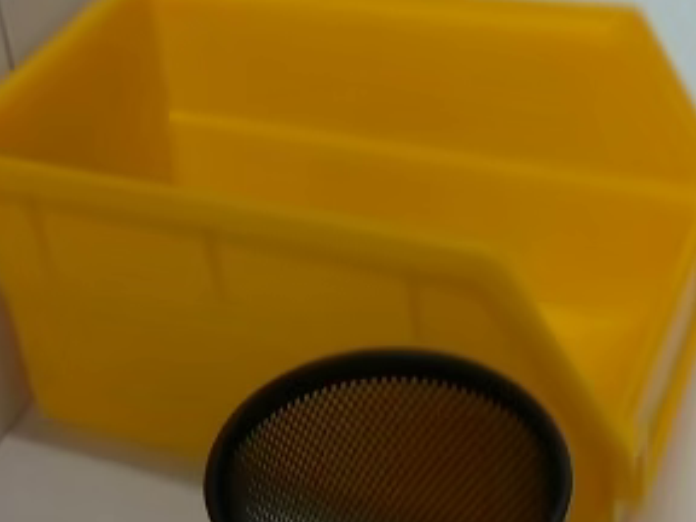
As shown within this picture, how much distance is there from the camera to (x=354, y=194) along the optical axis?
0.548 m

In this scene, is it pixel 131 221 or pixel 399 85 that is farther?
pixel 399 85

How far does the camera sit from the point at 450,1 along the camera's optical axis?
1.645 feet

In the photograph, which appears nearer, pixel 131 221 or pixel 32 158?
pixel 131 221

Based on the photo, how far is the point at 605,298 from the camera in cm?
52.9

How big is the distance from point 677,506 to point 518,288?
0.419 feet

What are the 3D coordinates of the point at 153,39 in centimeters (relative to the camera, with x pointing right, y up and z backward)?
(-7.3, 8.3, -54.5)

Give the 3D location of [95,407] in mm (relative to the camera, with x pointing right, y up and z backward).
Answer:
(-86, -50, -501)

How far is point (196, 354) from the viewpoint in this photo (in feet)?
1.494

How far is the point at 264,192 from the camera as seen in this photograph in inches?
22.19

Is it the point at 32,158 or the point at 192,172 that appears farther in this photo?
the point at 192,172

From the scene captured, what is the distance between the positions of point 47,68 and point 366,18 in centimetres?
11.2

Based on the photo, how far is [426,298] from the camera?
1.308 feet

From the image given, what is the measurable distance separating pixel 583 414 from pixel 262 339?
98 mm

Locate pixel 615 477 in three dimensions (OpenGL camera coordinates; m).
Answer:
(0.071, -0.057, -0.404)

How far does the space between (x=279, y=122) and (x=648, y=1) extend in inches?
11.28

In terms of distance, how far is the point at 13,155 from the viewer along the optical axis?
1.547 ft

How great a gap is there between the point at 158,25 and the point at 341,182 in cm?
9.1

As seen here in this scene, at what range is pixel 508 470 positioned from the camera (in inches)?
14.28

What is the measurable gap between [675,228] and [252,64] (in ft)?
0.526

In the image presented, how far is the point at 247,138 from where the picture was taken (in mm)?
555

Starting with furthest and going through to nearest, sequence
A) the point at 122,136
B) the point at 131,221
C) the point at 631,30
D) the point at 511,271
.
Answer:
1. the point at 122,136
2. the point at 631,30
3. the point at 131,221
4. the point at 511,271

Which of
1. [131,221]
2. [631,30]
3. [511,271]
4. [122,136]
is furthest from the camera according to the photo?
[122,136]
